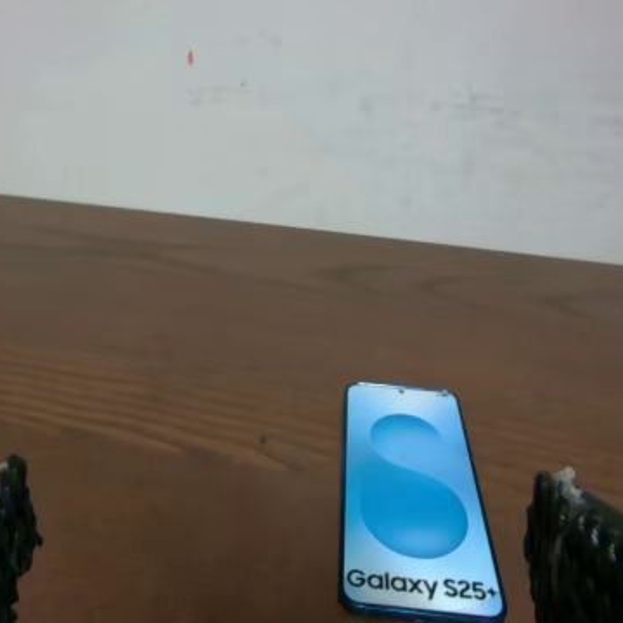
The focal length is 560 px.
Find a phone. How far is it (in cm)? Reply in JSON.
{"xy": [417, 563], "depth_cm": 26.5}
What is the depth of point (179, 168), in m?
0.61
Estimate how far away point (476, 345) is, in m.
0.44
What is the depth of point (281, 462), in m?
0.33
